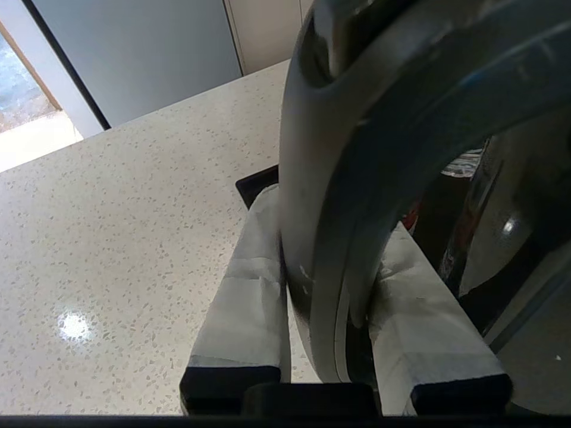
State how much farther from the camera the spot at pixel (234, 119) is than the spot at pixel (154, 252). In cm, please. Answer in a sentence.
The depth gap between the spot at pixel (154, 252) and the farther spot at pixel (234, 119) is 10.7 cm.
State how much farther from the camera the spot at pixel (236, 132) is than the spot at pixel (1, 363). In cm, please. Answer in a sentence.
The depth gap between the spot at pixel (1, 363) and the farther spot at pixel (236, 132) is 14.9 cm.
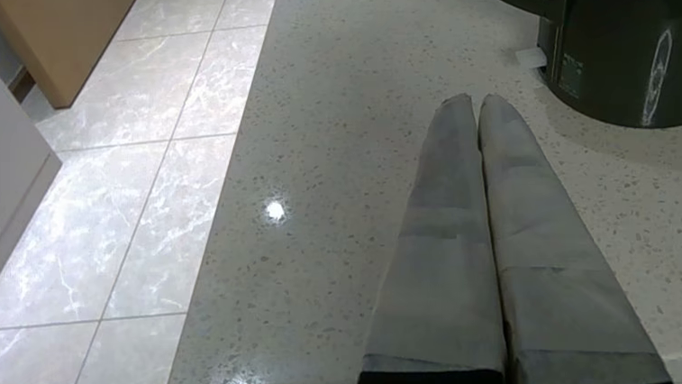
State how much farther from the camera the spot at pixel (78, 22) is than the spot at pixel (306, 132). In cm, please. Answer in a sentence.
The depth gap between the spot at pixel (306, 132) and the farther spot at pixel (78, 22) is 171.2 cm.
State how much farther from the camera the spot at pixel (106, 258) is than the spot at pixel (642, 123). In cm, please. Answer in a sentence.
The depth gap between the spot at pixel (642, 123) and the farther spot at pixel (106, 258) is 116.6 cm.
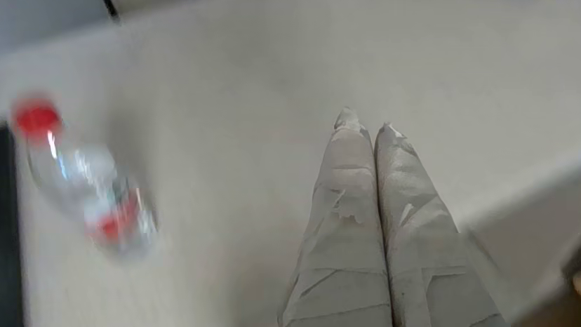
State how much farther from the camera the spot at pixel (285, 44) is than the bottle @ (85, 182). In cm, please. Answer in a sentence.
The depth gap between the bottle @ (85, 182) and the farther spot at pixel (285, 44) is 30.2 cm.
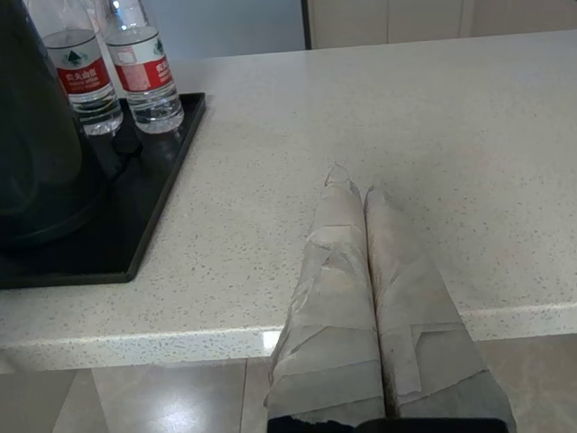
State how much farther from the camera the spot at pixel (78, 390) is than the spot at pixel (223, 102). In cm, please. Answer in a sentence.
The depth gap between the spot at pixel (223, 102) and the farther spot at pixel (78, 390) is 66.5 cm.
